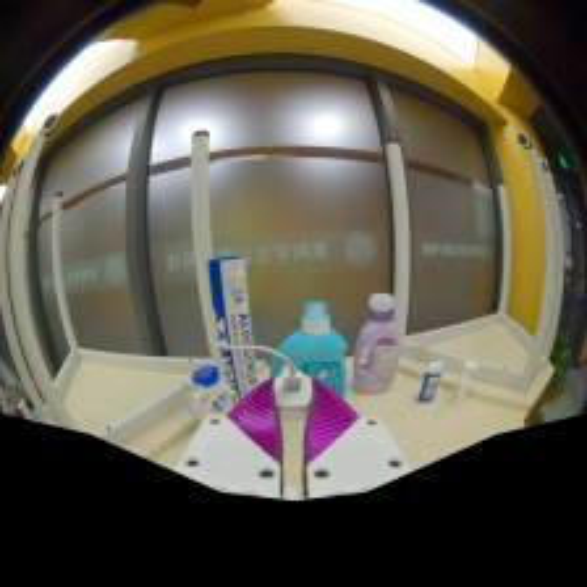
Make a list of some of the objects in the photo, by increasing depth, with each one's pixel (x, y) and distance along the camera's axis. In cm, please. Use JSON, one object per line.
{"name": "white bottle with blue cap", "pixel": [205, 394], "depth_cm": 34.2}
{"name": "blue and white box", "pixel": [226, 276], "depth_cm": 35.9}
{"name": "small white spray bottle", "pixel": [462, 383], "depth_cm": 42.2}
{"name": "blue detergent bottle", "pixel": [315, 349], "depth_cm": 46.8}
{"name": "small blue bottle", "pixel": [431, 378], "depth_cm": 46.9}
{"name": "purple detergent bottle", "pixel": [378, 344], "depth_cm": 53.5}

